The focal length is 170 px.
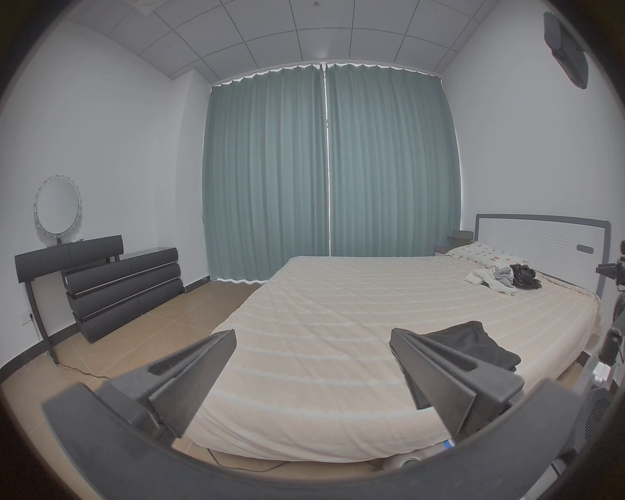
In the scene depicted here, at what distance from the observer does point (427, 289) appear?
743 millimetres

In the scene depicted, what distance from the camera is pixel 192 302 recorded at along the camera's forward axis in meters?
1.491

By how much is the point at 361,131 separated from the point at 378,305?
1.897 meters

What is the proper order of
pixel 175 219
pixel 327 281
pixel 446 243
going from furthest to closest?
1. pixel 446 243
2. pixel 175 219
3. pixel 327 281

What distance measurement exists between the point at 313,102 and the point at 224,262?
2.308 meters

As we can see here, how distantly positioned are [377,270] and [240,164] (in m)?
1.922

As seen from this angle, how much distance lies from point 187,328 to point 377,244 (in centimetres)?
199.6

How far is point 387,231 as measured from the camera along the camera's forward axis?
1.809 metres

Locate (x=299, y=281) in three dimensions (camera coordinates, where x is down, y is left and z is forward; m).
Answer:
(0.175, 0.069, 0.931)

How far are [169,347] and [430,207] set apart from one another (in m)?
2.764

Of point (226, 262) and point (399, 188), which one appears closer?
point (399, 188)

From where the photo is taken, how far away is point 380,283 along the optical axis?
869 mm

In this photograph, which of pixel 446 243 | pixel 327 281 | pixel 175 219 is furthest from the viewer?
pixel 446 243

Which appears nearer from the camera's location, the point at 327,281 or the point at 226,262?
the point at 327,281

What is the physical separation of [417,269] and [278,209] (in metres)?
1.525

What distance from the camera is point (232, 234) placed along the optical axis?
2008 mm

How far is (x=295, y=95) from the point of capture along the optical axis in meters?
1.618

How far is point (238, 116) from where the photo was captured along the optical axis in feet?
5.664

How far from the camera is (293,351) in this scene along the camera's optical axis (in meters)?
0.397

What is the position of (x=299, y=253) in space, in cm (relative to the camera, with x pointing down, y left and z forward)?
(3.2, 14.7, 195.6)

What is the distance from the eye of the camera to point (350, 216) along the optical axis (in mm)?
1825

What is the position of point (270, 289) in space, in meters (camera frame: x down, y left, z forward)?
(0.193, 0.208, 0.813)

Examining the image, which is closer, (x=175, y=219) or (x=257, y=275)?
(x=175, y=219)
